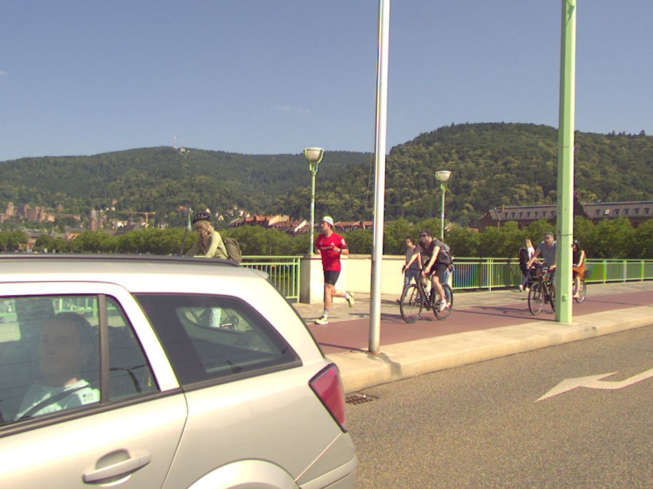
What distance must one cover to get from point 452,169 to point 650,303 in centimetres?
621

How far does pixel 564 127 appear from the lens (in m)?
12.2

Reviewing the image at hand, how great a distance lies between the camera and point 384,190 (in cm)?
780

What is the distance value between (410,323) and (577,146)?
198 inches

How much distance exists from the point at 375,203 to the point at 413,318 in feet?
12.2

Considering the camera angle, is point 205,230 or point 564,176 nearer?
point 205,230

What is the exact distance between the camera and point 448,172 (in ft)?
56.3

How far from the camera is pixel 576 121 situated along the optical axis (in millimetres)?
12161

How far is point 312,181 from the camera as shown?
1343 centimetres

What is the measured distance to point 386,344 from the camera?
27.3 feet

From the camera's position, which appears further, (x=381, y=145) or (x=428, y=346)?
(x=428, y=346)

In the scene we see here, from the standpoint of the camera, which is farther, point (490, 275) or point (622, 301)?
point (490, 275)

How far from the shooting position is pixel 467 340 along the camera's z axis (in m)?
8.95

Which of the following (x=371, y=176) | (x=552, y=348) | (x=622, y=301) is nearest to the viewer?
(x=371, y=176)

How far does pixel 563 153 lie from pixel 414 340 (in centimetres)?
576

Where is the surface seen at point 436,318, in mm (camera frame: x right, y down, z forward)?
(2085, 1357, 11278)

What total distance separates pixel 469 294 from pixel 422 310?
6417 mm

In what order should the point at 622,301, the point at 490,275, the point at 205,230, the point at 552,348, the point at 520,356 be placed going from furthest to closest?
the point at 490,275, the point at 622,301, the point at 552,348, the point at 520,356, the point at 205,230

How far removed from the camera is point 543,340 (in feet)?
32.8

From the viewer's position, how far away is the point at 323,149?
528 inches

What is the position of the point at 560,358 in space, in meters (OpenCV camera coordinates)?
(3.41, 1.61, 8.91)

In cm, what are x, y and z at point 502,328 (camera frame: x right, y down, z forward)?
(306, 141, 1051)

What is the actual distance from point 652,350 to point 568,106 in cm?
482
